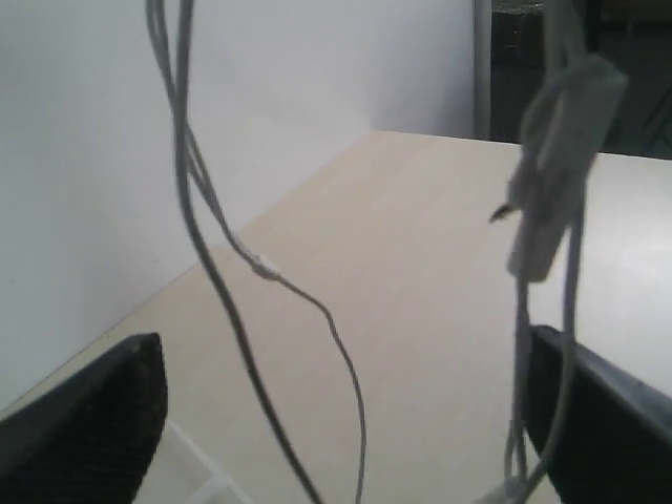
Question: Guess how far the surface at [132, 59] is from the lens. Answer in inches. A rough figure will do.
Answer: 24 in

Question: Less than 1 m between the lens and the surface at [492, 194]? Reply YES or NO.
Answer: YES

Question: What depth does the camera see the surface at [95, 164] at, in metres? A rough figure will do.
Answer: 0.59 m

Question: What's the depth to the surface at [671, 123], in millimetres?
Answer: 2197 mm

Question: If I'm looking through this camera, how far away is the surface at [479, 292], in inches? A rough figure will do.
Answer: 24 in

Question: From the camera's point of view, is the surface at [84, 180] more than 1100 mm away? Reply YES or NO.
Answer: NO

